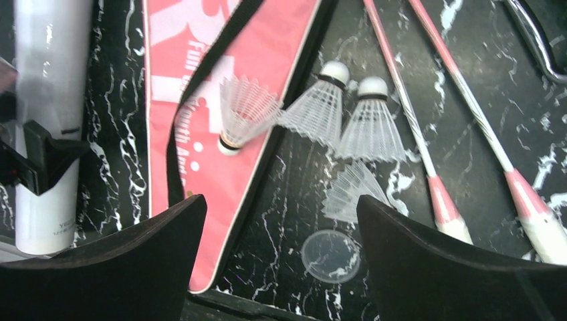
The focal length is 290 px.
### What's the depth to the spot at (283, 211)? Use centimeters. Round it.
34 centimeters

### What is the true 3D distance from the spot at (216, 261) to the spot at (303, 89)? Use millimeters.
232 millimeters

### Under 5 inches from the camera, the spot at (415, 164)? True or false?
false

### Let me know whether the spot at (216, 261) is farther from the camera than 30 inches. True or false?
false

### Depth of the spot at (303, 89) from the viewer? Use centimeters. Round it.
29 centimeters

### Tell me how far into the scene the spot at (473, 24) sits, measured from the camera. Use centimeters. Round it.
24 centimeters

